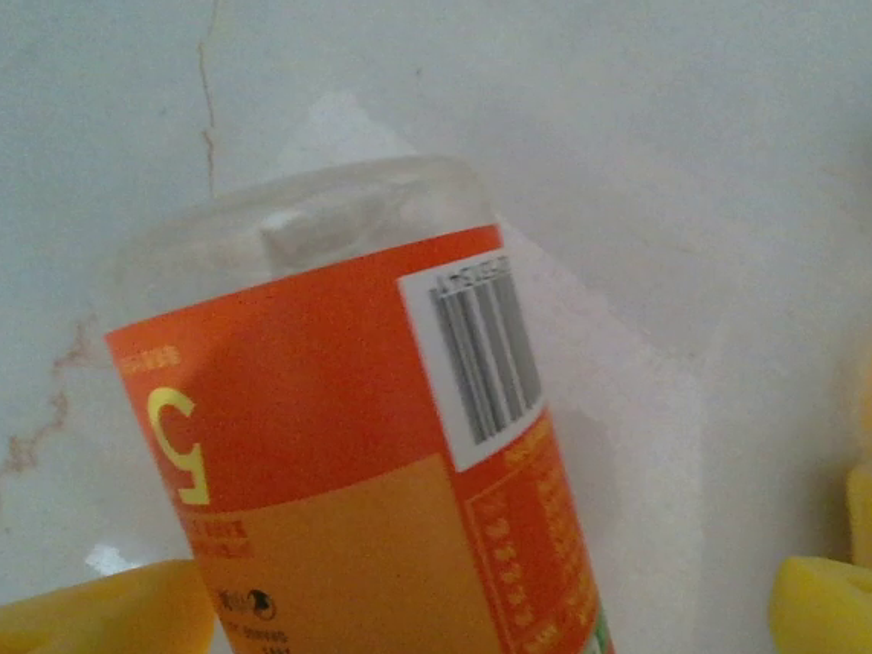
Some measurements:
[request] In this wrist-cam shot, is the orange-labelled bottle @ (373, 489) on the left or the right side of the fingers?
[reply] left
